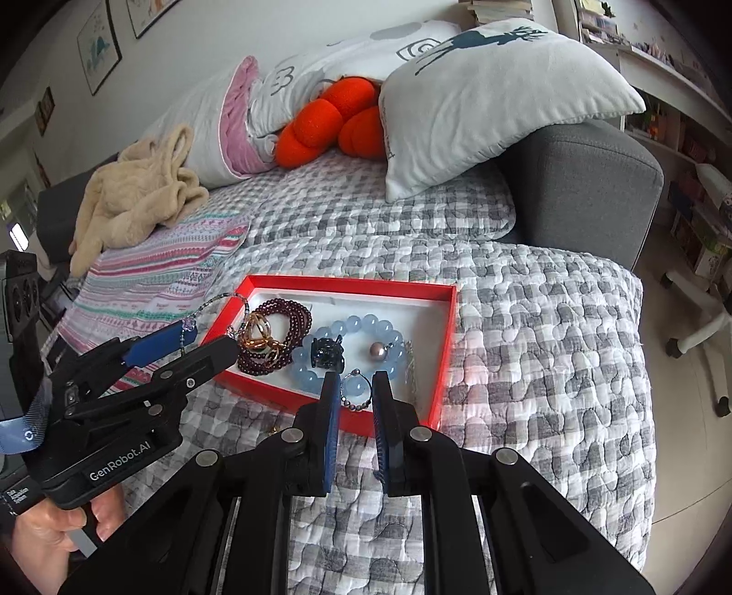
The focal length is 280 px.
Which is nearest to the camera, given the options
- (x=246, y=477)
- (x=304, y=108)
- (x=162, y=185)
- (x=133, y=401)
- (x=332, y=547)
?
(x=246, y=477)

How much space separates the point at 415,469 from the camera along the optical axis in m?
0.068

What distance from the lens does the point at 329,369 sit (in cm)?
17.7

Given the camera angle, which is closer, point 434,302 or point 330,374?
point 330,374

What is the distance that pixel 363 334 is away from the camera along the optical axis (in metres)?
0.191

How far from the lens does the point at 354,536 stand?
0.439 feet

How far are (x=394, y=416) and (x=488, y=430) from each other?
0.117 meters

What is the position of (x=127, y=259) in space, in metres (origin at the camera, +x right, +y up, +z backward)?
(-0.749, 0.161, -0.678)

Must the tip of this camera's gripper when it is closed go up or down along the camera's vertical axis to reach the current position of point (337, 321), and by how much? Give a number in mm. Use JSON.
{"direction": "up", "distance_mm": 28}

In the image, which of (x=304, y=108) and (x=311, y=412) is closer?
(x=311, y=412)

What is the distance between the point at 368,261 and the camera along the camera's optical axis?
30.9 cm

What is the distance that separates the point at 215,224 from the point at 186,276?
200mm

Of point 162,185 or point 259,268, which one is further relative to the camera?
point 162,185

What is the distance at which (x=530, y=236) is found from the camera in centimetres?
30.0

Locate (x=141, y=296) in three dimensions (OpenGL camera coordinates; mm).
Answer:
(-508, 29, -515)

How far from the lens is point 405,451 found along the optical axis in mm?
73

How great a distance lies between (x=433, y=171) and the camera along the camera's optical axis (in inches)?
13.62

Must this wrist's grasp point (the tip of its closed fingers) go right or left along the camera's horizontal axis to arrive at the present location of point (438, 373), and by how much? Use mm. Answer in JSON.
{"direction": "right", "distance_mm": 45}

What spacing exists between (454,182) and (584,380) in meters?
0.366

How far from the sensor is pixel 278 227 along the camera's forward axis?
45.1 centimetres

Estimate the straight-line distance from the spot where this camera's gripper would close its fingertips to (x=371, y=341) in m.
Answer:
0.060

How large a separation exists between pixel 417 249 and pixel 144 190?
37.80 inches

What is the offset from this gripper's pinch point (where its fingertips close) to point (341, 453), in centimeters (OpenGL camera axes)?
(-1.2, -6.4, -4.8)

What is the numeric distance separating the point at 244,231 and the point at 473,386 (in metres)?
0.457

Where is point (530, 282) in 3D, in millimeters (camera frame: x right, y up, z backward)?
(165, 26, -231)

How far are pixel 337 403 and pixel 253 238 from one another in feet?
1.420

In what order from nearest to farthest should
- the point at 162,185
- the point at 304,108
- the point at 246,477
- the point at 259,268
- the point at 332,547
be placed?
the point at 246,477, the point at 332,547, the point at 259,268, the point at 304,108, the point at 162,185
